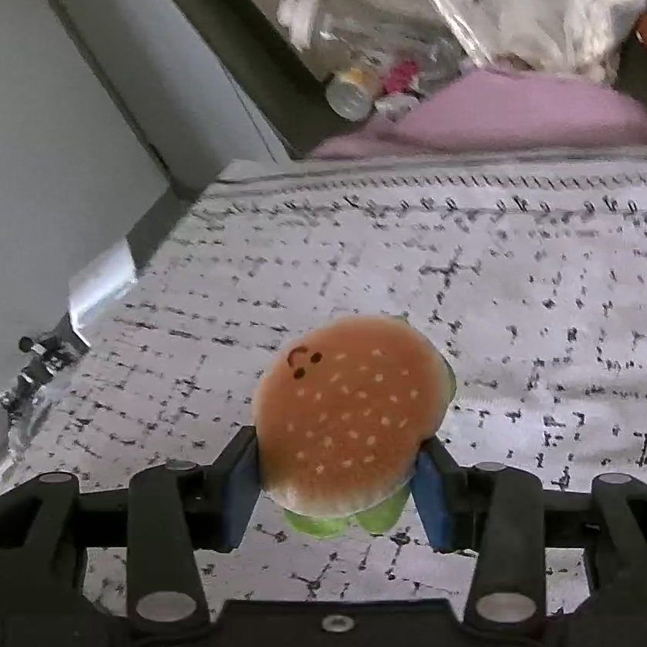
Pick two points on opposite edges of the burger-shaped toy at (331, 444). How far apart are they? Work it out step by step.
Real size ~ 5.8 cm
Opposite edges: (294, 528), (388, 316)
Apparent size = sqrt((388 - 294)**2 + (528 - 316)**2) = 232 px
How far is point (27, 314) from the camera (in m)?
1.34
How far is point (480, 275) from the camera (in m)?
0.40
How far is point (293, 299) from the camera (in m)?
0.46
